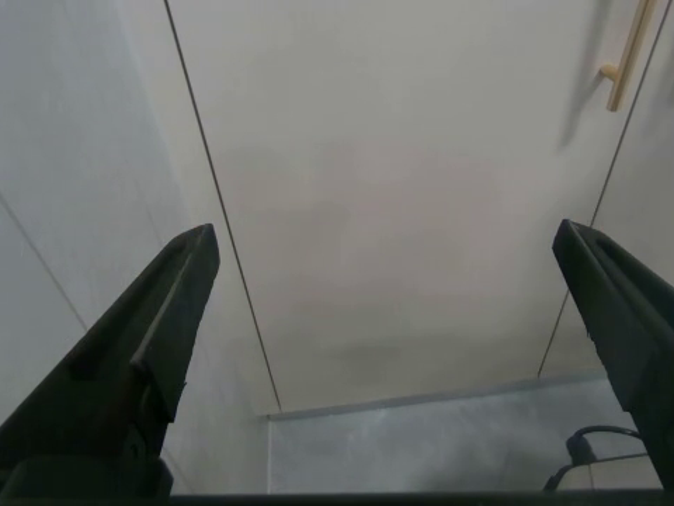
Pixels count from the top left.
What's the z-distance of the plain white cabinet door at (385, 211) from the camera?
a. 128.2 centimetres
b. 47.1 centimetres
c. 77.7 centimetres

b

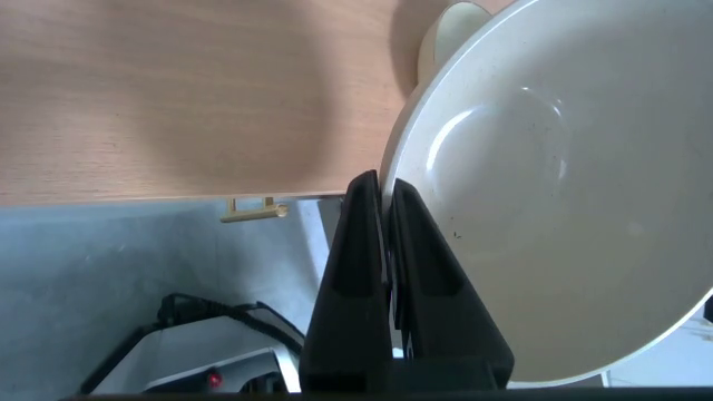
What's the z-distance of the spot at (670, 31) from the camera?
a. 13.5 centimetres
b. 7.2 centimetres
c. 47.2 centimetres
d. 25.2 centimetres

a

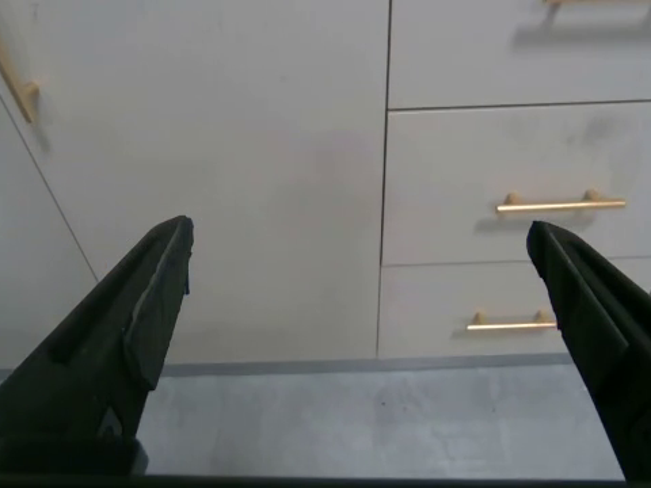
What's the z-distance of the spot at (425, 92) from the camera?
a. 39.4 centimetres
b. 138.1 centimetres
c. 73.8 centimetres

a

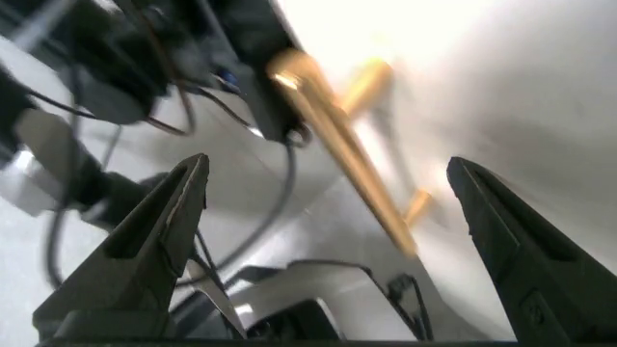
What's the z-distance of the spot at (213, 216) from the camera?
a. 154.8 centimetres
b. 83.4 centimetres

b

